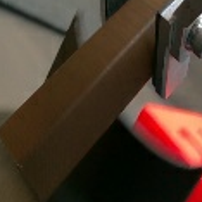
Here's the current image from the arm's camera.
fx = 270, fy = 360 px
Input: How much distance separates the camera from point (194,106)?
A) 112cm
B) 14cm
C) 28cm
D) 56cm
Output: D)
Input: what is distance of point (151,45) to the camera
A) 22cm
B) 13cm
C) 38cm
D) 64cm
Output: B)
Input: Estimate the real-world distance between point (9,99) and point (21,80).
A) 2cm
B) 7cm
C) 4cm
Output: C)
